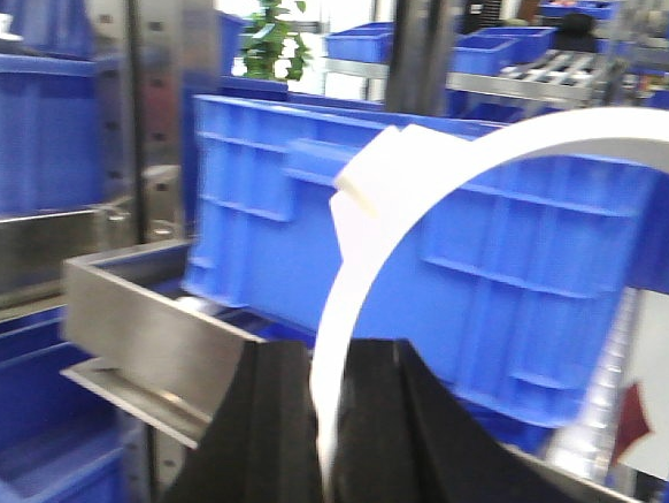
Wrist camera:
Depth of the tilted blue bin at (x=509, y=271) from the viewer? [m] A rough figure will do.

I'd say 0.36 meters.

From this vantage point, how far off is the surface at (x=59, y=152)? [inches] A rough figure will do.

That's 24 inches.

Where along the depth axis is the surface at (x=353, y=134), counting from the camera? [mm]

The depth is 420 millimeters.

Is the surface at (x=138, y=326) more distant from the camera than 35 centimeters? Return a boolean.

True

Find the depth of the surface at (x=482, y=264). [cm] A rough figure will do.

Its depth is about 36 centimeters.

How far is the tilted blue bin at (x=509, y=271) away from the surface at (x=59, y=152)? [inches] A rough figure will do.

About 19 inches, straight-line.

